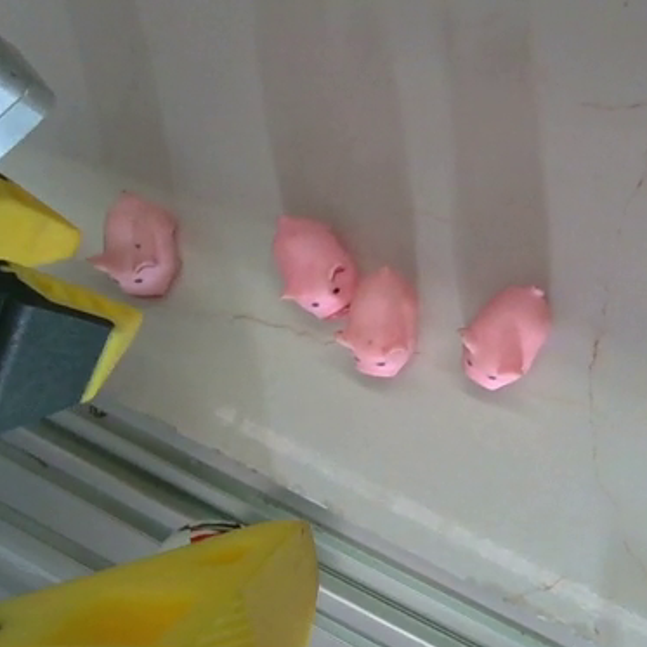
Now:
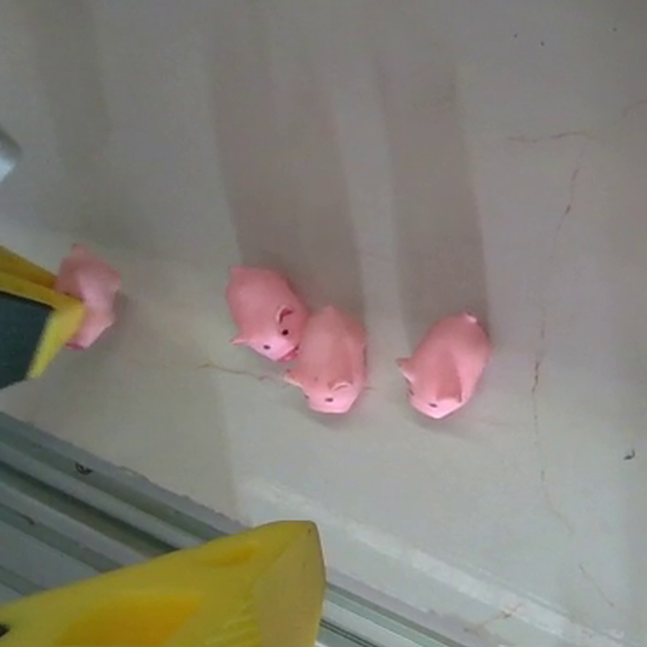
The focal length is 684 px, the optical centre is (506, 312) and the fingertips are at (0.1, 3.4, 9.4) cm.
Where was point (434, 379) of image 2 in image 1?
[495, 352]
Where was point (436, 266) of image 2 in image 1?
[497, 232]
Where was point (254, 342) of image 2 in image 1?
[303, 299]
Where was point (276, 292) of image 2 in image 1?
[328, 247]
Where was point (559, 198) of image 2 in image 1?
[631, 172]
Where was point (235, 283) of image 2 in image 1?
[283, 234]
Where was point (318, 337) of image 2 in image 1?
[373, 299]
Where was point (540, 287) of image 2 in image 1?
[605, 263]
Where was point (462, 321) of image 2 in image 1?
[528, 294]
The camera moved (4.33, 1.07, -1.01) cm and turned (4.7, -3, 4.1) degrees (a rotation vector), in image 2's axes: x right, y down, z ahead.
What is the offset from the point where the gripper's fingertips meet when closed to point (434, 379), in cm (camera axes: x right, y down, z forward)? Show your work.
Same point in image 1: (495, 352)
Lens distortion: small
Without the rotation = (495, 352) rotated by (-4.7, 3, -4.1) degrees = (536, 408)
Parallax in x = 536 − 434 = 102 px
Pixels from centre = 536 − 506 = 30 px
Depth = (focal length × move right − pixels from centre × move ahead) ÷ parallax = (684 × 4.33 − 30 × (-1.01)) ÷ 102 = (2961.72 − (-30.3)) ÷ 102 = 2992.02 ÷ 102 = 29.3 cm
Right of the camera = (x − centre x) × depth ÷ focal length = (434 − 506) × 29.3 ÷ 684 = -3.1 cm
Down from the camera = (y − centre y) × depth ÷ focal length = (379 − 312) × 29.3 ÷ 684 = 2.9 cm
Offset = (right, down, depth) − fingertips = (-3.1, 2.9, 29.3) − (0.1, 3.4, 9.4) = (-3.2, -0.5, 19.9) cm
Between the fingers? no
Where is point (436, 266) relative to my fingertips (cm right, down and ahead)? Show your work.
Same point in image 1: (497, 232)
Lens distortion: small
Without the rotation = (497, 232) rotated by (-4.7, 3, -4.1) degrees = (529, 288)
Parallax in x = 529 − 436 = 93 px
Pixels from centre = 529 − 506 = 23 px
Depth = (focal length × move right − pixels from centre × move ahead) ÷ parallax = (684 × 4.33 − 23 × (-1.01)) ÷ 93 = (2961.72 − (-23.23)) ÷ 93 = 2984.95 ÷ 93 = 32.1 cm
Right of the camera = (x − centre x) × depth ÷ focal length = (436 − 506) × 32.1 ÷ 684 = -3.3 cm
Down from the camera = (y − centre y) × depth ÷ focal length = (266 − 312) × 32.1 ÷ 684 = -2.2 cm
Offset = (right, down, depth) − fingertips = (-3.3, -2.2, 32.1) − (0.1, 3.4, 9.4) = (-3.4, -5.6, 22.7) cm
Between the fingers? no
